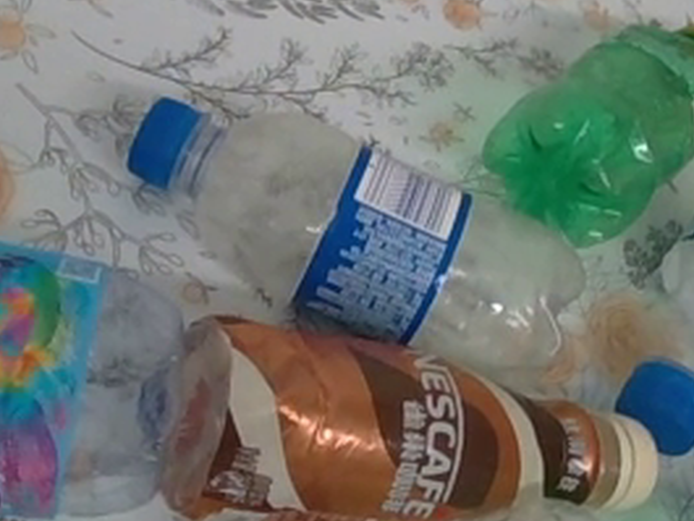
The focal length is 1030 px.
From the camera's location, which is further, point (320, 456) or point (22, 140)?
point (22, 140)

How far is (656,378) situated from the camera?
0.371 meters

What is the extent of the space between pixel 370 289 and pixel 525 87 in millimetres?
163

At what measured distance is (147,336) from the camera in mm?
291

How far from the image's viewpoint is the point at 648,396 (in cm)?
37.0

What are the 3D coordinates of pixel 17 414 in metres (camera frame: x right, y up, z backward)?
(-0.087, -0.040, -0.273)

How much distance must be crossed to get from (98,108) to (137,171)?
0.043m

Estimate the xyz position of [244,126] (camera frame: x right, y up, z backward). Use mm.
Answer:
(-35, 46, -349)

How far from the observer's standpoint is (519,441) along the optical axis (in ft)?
1.074

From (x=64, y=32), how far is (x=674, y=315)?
251 mm

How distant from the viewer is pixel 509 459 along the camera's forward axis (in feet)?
1.059

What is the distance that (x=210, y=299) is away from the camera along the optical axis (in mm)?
362

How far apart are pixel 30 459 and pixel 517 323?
15.6cm

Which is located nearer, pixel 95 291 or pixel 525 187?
pixel 95 291

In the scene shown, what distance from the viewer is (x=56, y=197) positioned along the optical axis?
35.6cm

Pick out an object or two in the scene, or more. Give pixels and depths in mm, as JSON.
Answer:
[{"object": "rainbow label", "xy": [14, 378], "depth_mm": 275}, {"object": "brown Nescafe bottle", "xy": [383, 435], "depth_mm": 296}]

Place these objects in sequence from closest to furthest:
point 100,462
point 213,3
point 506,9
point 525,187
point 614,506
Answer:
point 100,462 < point 614,506 < point 525,187 < point 213,3 < point 506,9

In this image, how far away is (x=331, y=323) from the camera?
1.205 ft
